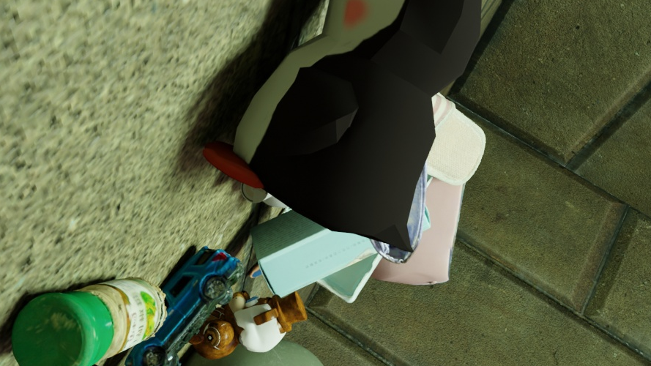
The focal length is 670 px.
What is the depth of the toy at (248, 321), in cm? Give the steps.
Endpoints: (193, 336), (306, 319)
Real size ≈ 10.6 cm
Size in pixels = sqrt((306 - 193)^2 + (336 - 319)^2) = 114 px
Distance from the camera = focal length * real size / size in pixels = 670 * 10.6 / 114 = 62.3 cm
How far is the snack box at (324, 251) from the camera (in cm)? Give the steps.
Endpoints: (251, 230), (372, 274)
Real size ≈ 13.0 cm
Size in pixels = sqrt((372 - 251)^2 + (274 - 230)^2) = 129 px
Distance from the camera = focal length * real size / size in pixels = 670 * 13.0 / 129 = 67.5 cm
